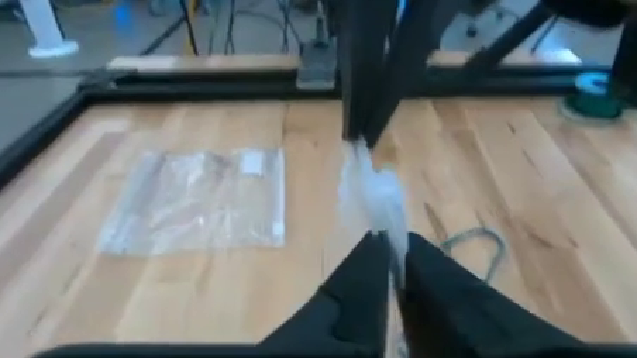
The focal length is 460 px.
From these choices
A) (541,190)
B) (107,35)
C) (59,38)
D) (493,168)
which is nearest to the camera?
(541,190)

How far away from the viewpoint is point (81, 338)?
321 mm

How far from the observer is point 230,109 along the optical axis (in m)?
0.604

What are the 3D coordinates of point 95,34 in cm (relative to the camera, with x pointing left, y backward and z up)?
(161.1, -341.4, 104.8)

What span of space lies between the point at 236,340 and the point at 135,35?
11.403 ft

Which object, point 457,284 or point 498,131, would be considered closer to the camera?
point 457,284

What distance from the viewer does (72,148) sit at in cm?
54.1

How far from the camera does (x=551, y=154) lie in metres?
0.478

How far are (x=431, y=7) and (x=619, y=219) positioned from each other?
353 millimetres

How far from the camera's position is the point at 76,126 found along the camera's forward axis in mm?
588

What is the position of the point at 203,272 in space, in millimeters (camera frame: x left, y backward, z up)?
(89, -366, -73)

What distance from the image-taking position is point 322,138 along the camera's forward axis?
0.529 m

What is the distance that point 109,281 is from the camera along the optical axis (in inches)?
14.36

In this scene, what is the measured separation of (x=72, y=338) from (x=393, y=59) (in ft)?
0.991

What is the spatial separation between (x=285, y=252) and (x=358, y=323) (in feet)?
1.050

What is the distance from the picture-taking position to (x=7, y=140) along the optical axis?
211.8 centimetres

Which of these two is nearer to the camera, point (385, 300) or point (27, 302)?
point (385, 300)

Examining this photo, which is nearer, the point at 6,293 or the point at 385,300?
the point at 385,300

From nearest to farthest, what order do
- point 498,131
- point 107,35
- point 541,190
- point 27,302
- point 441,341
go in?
1. point 441,341
2. point 27,302
3. point 541,190
4. point 498,131
5. point 107,35

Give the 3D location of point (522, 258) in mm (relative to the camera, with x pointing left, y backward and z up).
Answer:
(-163, -354, -64)

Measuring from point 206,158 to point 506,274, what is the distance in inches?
12.86

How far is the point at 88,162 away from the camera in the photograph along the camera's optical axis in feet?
1.690

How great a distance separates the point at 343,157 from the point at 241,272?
18.5 centimetres
